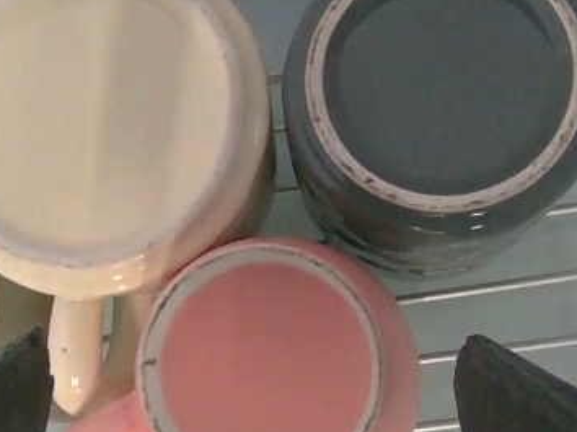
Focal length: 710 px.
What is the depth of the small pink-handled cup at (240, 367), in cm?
16.9
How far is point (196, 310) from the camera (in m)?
0.164
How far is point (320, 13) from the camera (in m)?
0.186
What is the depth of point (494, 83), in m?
0.177
